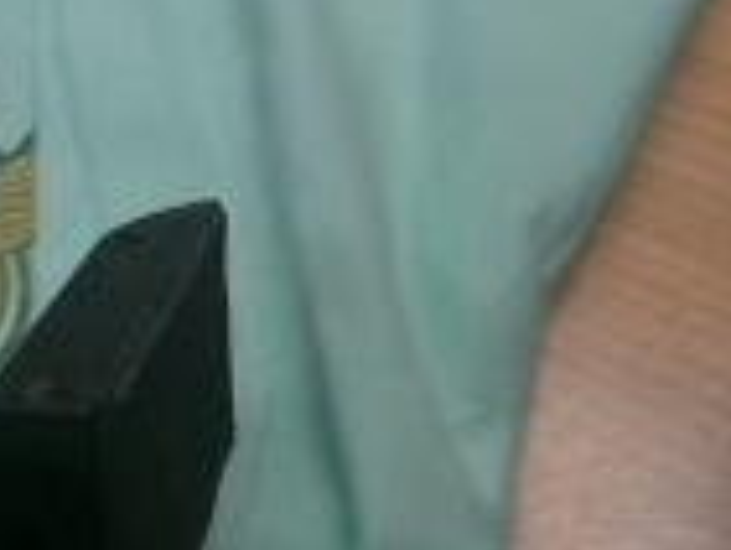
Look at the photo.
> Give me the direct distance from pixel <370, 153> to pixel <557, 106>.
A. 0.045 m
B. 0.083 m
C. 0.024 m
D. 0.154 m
C.
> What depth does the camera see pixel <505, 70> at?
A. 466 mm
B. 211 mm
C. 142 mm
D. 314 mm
C.
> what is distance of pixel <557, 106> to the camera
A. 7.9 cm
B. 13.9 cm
B.
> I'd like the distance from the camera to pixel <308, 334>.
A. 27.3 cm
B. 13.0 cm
B.
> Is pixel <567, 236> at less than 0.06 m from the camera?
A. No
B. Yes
A.
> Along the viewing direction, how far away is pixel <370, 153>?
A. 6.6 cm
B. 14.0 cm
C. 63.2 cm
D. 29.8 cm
B.
